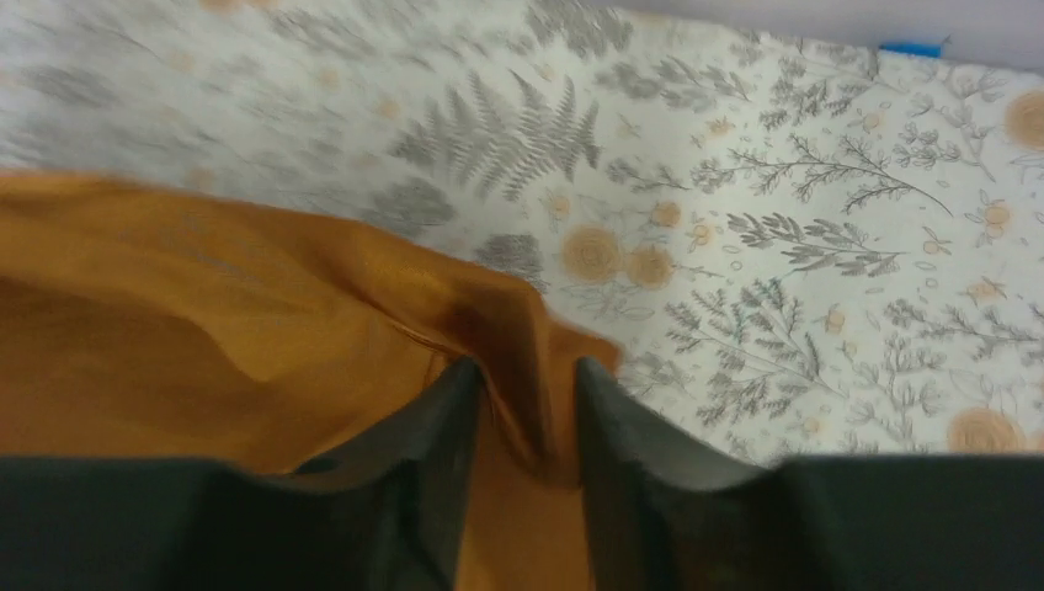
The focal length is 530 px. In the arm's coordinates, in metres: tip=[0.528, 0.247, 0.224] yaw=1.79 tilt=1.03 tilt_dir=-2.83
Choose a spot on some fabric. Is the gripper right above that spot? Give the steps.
Fabric: pixel (751, 193)
Spot straight below the gripper: (580, 375)
Gap right in the image ≈ 0.117 m
Gap up in the image ≈ 0.118 m
Image right, in the arm's axes = (cos(yaw), sin(yaw)) = (cos(1.79), sin(1.79)) = (-0.217, 0.976)
Image up, in the arm's axes = (-sin(yaw), cos(yaw)) = (-0.976, -0.217)
Move = gap right × image right + gap up × image up = 0.117 × (-0.217, 0.976) + 0.118 × (-0.976, -0.217) = (-0.141, 0.089) m
New position = tip + move = (0.528, 0.247) + (-0.141, 0.089) = (0.387, 0.336) m
Length of the move = √((-0.141)² + 0.089²) = 0.167 m
Lined up (within 0.02 m)? 0.167 ≥ 0.02, so no
